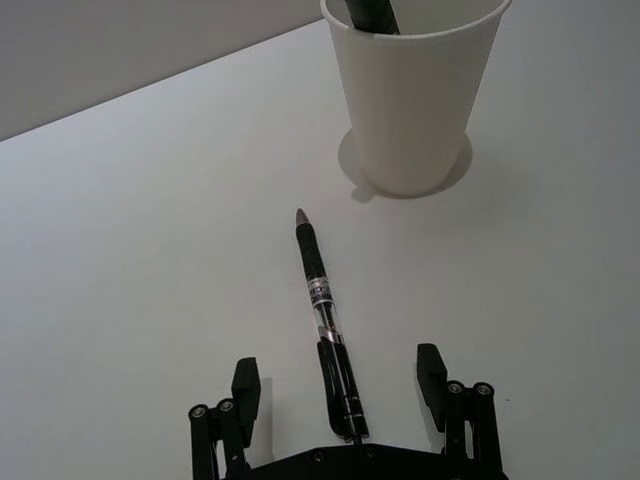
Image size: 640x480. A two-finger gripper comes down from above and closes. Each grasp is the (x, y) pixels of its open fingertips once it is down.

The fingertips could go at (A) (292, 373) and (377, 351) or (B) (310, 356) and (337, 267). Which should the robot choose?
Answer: A

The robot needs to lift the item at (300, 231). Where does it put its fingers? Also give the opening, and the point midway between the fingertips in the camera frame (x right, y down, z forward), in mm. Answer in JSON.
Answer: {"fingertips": [[292, 314], [355, 298]], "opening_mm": 35, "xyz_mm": [1, 39, 212]}

